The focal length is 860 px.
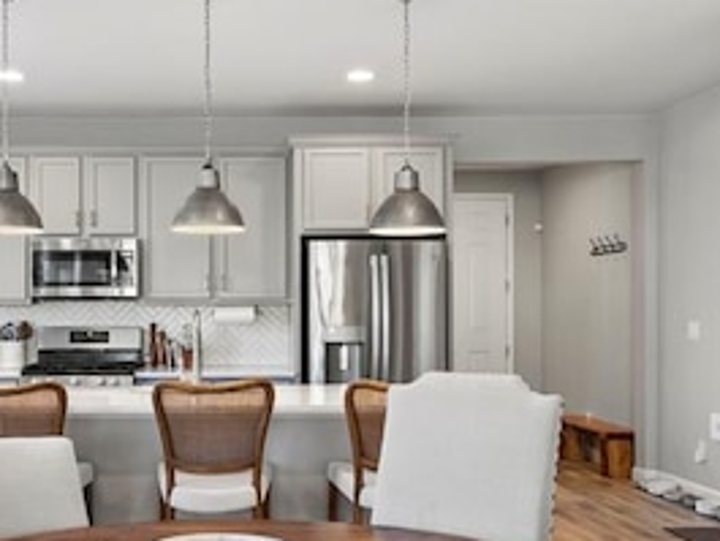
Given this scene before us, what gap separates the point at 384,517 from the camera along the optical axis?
215 cm

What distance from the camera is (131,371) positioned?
5.57 metres

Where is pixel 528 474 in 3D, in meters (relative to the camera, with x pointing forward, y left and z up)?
(2.00, -0.36, -0.46)

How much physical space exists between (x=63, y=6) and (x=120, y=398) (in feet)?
5.73

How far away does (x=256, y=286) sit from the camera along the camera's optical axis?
18.8 ft

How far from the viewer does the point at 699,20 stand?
4456 millimetres

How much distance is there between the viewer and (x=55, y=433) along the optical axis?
303cm

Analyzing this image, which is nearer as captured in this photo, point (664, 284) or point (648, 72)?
point (648, 72)

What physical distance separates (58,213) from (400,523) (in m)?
4.11

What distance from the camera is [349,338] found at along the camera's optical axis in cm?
549

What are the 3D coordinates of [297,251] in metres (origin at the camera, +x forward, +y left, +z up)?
(5.58, 0.43, 0.12)

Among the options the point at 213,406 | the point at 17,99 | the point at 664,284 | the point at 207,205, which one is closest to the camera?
the point at 213,406

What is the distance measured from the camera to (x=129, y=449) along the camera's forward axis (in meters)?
3.63

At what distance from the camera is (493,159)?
6.28 m

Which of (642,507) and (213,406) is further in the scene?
(642,507)

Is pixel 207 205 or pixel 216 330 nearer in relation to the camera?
pixel 207 205

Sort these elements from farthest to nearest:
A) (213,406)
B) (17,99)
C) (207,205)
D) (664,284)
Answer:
(664,284) > (17,99) > (207,205) > (213,406)

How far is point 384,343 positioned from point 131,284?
5.54 ft

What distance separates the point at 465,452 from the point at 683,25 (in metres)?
3.18

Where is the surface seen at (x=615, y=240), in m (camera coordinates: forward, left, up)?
(6.88, -1.84, 0.20)

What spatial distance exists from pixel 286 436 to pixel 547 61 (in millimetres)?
2606

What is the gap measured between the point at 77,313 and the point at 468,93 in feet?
9.67

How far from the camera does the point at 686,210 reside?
6.15m
